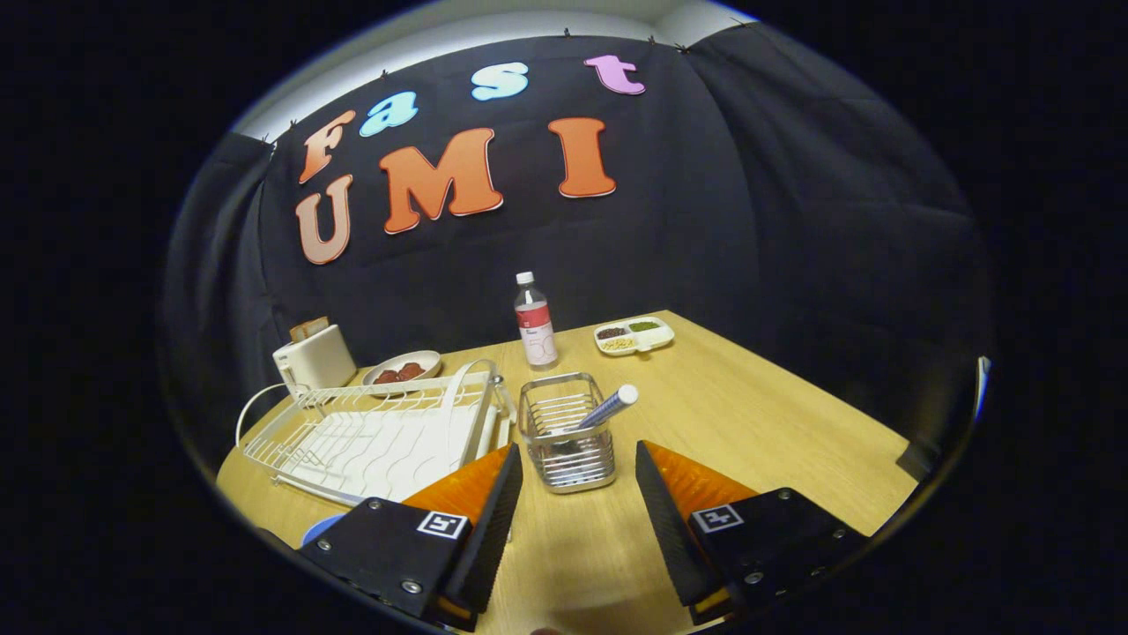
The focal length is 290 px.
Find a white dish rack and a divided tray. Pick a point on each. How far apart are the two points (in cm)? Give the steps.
White dish rack: pixel (379, 433), depth ≈ 34.5 cm
Divided tray: pixel (634, 335), depth ≈ 54.6 cm
Gap in the image plane ≈ 45.1 cm
Depth gap = 54.6 - 34.5 = 20.1 cm
Distance = sqrt(gap in the image plane^2 + depth gap^2) = sqrt(45.1^2 + 20.1^2) = 49.4 cm
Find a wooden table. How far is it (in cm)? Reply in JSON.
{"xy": [748, 422], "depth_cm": 28.2}
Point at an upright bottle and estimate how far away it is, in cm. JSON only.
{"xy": [534, 322], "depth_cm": 48.2}
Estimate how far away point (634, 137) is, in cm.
63.2
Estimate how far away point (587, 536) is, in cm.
18.0
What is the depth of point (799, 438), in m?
0.23
